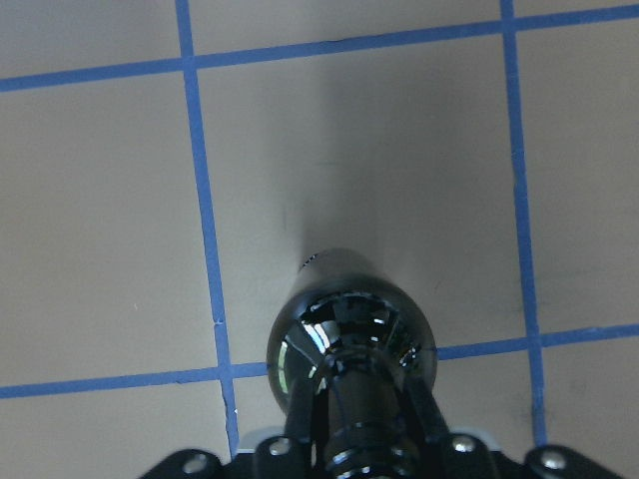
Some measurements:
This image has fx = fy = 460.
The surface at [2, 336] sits 37 cm from the camera.
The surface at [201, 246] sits 36 cm from the camera.
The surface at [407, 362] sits 18 cm from the camera.
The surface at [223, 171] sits 35 cm from the camera.
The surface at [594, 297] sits 36 cm from the camera.
